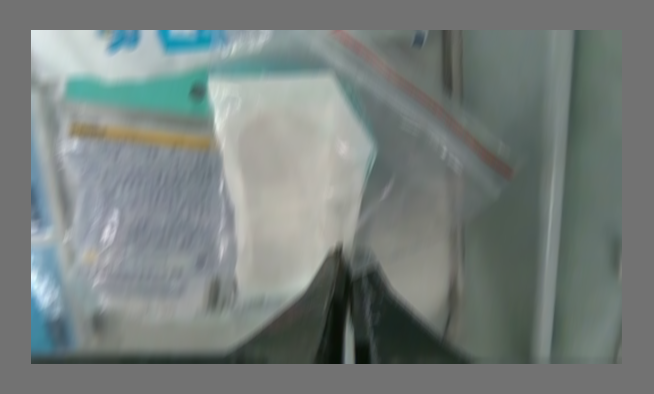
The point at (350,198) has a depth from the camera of 0.154 meters.
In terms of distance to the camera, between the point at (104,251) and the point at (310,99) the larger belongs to the point at (104,251).
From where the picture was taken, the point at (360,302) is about 0.101 meters away.
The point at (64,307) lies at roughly 0.186 meters from the camera.
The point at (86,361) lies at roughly 0.036 meters from the camera.
